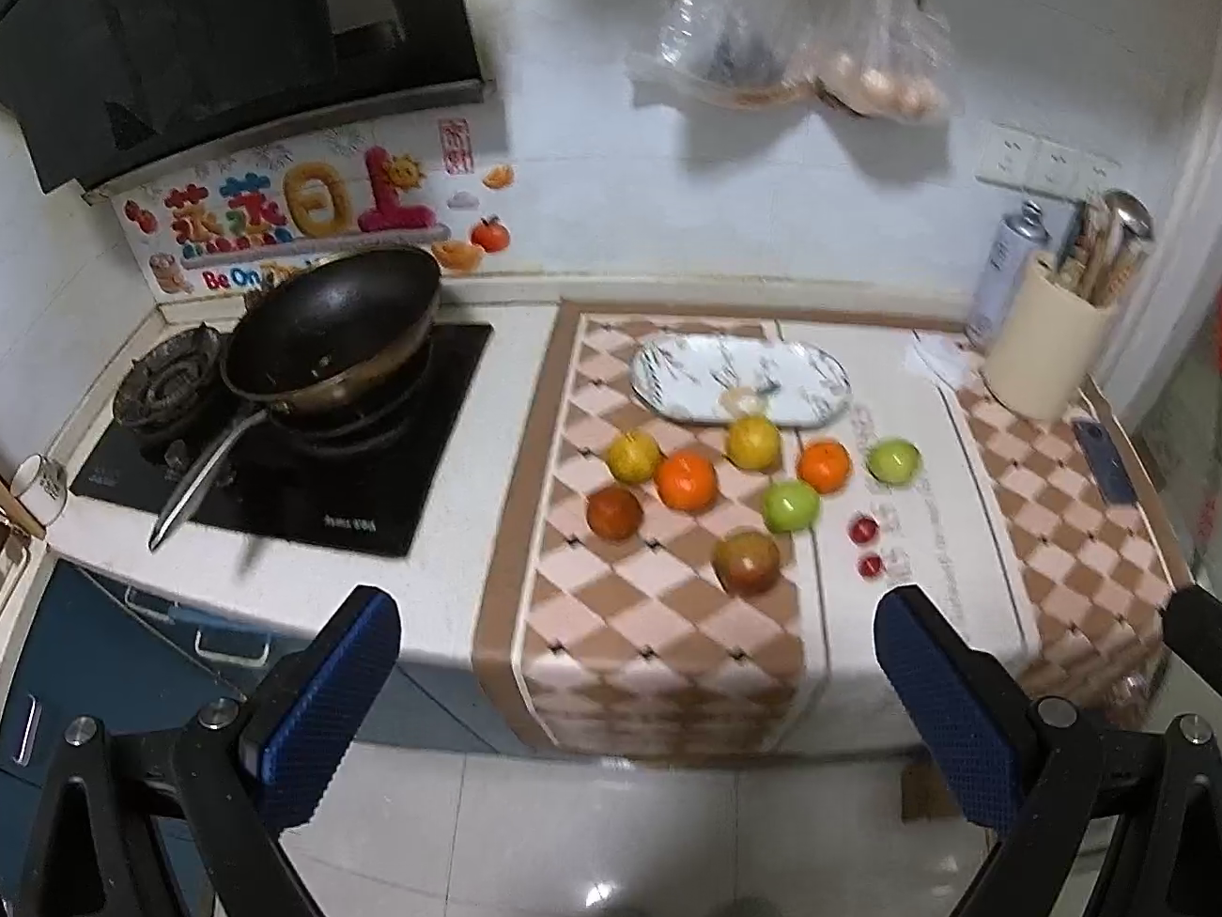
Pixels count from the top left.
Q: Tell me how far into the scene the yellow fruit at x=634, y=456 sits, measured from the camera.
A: 60.7 centimeters
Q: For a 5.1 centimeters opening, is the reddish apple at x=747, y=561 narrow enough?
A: no
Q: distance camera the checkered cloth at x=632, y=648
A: 49.8 centimeters
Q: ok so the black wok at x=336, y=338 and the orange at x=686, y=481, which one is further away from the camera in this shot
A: the black wok
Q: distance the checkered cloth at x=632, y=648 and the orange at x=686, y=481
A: 17.8 centimeters
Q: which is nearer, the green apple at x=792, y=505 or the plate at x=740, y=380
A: the green apple
